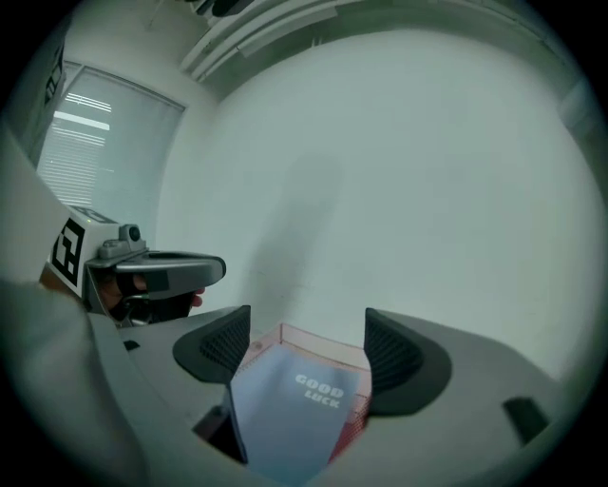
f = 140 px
Input: Tell me the distance from the viewpoint to the spot at pixel [312, 251].
Output: 44.6 cm
Input: Need the camera-distance difference: the spot at pixel [241, 144] minus the spot at pixel [351, 173].
Output: 24.7 cm
Input: How far does the spot at pixel [275, 110] lie from the point of view of this shot?
Output: 54.8 cm
Input: In this image, which is closer: the spot at pixel [272, 295] or the spot at pixel [423, 235]?
Output: the spot at pixel [423, 235]
Input: what depth is the spot at pixel [269, 295] at
Output: 50.4 cm
